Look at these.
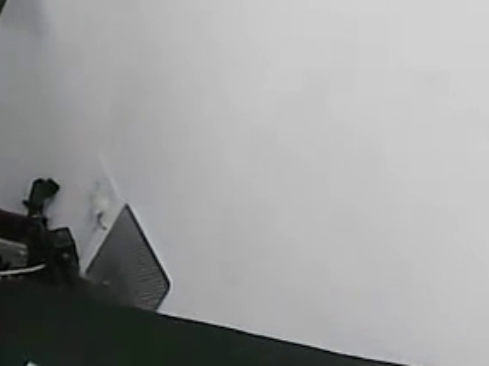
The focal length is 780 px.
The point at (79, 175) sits 152 cm from the camera.
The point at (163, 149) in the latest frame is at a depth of 132 cm.
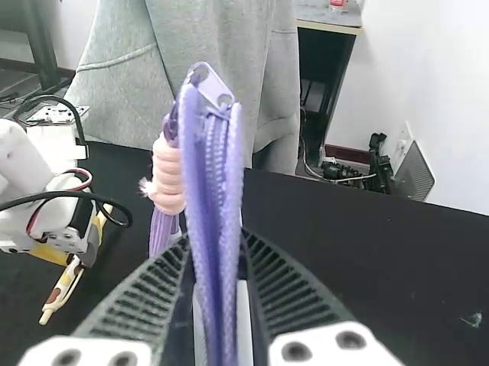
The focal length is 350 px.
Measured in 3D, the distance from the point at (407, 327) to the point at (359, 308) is 4 cm.
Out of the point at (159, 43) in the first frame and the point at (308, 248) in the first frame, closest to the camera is the point at (308, 248) in the first frame.
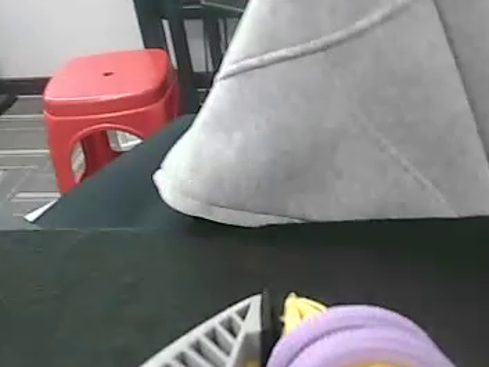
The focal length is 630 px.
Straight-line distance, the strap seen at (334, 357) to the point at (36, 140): 198 cm.
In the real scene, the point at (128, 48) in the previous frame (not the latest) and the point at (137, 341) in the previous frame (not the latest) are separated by 40 cm, point to point.
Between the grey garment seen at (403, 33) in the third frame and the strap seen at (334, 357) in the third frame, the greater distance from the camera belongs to the grey garment.
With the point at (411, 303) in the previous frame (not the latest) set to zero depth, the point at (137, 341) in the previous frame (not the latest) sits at -27 cm.
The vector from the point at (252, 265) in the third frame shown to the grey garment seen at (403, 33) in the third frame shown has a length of 17 cm.
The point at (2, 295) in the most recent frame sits 37 cm from the camera.
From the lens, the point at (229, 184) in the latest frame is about 40 cm away.
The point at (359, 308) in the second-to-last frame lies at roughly 33 cm from the camera.
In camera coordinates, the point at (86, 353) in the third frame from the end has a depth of 49 cm.
